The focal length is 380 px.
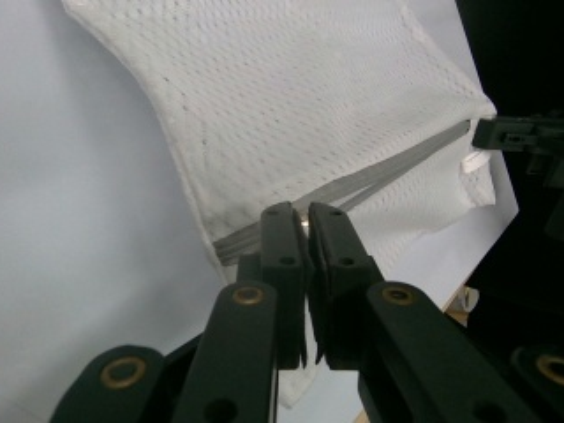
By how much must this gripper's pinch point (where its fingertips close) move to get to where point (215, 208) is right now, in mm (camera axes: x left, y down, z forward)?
(34, -8, 55)

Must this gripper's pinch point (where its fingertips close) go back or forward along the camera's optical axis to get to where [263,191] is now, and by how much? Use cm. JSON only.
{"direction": "forward", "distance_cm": 7.1}

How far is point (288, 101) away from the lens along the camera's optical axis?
21.3 cm

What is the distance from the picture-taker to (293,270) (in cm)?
8.0

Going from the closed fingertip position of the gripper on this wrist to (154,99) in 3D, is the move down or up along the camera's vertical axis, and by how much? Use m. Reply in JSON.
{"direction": "up", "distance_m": 0.054}

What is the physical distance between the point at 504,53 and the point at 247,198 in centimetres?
42.0

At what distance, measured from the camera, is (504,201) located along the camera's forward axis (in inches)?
17.90

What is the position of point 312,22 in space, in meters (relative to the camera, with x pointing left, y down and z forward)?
(-0.020, -0.123, 0.248)

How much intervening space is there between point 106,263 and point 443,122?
239 millimetres

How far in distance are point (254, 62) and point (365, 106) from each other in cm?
8.7

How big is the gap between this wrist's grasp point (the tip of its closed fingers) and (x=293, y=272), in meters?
0.033

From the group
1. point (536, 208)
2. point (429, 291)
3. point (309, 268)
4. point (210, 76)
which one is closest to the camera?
point (309, 268)

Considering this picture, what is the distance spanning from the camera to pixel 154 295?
0.551 ft

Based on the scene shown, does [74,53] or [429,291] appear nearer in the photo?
[74,53]

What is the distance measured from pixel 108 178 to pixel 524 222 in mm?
498

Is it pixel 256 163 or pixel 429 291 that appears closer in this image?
pixel 256 163

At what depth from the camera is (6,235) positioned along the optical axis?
134mm

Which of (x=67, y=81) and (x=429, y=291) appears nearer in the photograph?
(x=67, y=81)

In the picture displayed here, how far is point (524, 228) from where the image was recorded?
489 millimetres

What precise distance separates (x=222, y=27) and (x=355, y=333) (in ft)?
0.575

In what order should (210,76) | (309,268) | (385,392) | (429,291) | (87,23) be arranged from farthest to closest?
(429,291), (210,76), (87,23), (309,268), (385,392)

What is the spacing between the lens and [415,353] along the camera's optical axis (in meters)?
0.057

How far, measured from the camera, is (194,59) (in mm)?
181

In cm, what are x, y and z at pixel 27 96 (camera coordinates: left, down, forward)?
(9.9, -4.5, 14.2)

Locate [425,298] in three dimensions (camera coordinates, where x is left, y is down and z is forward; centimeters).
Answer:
(-2.6, 1.6, 7.1)

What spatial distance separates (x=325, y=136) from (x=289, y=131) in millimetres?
25

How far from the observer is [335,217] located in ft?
0.342
